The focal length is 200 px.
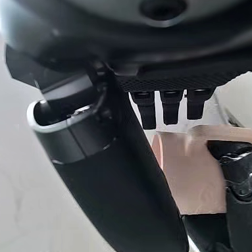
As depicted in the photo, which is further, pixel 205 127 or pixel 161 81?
pixel 205 127

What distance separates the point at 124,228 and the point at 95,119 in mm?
41

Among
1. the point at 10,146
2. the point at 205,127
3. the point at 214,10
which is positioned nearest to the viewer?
the point at 214,10

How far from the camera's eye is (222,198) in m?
0.171

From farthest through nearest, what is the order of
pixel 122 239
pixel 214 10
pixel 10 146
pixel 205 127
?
pixel 10 146 > pixel 205 127 > pixel 122 239 > pixel 214 10

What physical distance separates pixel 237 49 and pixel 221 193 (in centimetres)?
15.6

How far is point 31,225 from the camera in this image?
740mm

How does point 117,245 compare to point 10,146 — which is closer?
point 117,245

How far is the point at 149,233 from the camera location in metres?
0.072

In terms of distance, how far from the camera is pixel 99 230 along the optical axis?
0.238ft

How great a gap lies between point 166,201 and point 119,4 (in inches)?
2.52

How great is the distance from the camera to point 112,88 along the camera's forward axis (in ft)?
0.209

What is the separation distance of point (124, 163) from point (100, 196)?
0.014 metres

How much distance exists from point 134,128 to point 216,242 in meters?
0.178

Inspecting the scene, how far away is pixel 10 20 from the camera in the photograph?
0.052 metres

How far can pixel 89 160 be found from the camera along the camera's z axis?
6.1cm

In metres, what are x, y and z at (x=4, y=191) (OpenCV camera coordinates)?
(-0.409, 0.224, 0.702)

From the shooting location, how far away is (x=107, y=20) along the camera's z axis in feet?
0.160

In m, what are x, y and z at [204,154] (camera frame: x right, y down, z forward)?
(0.073, 0.027, 0.176)

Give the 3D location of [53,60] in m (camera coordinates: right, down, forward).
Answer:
(-0.020, -0.018, 0.058)

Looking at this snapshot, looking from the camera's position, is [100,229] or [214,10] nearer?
[214,10]

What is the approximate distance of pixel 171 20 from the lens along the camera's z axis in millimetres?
48

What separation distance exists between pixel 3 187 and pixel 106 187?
775 millimetres
